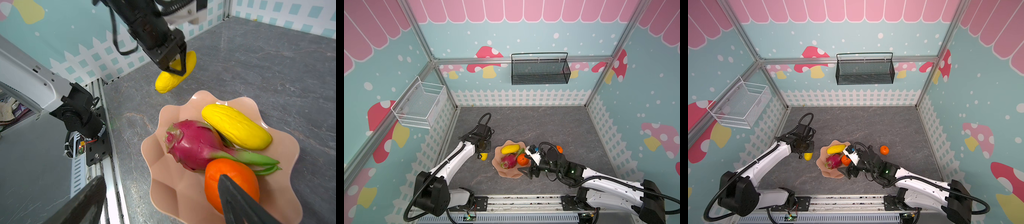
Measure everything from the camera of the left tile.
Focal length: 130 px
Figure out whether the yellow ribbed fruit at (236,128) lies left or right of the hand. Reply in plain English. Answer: With respect to the fingers, the yellow ribbed fruit at (236,128) is located on the right.
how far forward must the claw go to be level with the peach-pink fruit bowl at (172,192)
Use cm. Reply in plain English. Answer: The gripper's remaining advance to be level with the peach-pink fruit bowl at (172,192) is 8.3 cm.
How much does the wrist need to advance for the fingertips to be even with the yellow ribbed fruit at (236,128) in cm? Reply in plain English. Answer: In the gripper's forward direction, the gap from the tips to the yellow ribbed fruit at (236,128) measures 12.7 cm.
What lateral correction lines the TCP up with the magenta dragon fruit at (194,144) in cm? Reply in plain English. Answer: The TCP must translate sideways to align with the magenta dragon fruit at (194,144), by 5.7 cm right.
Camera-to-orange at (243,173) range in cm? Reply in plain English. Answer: In camera coordinates, the orange at (243,173) has a depth of 16.7 cm.
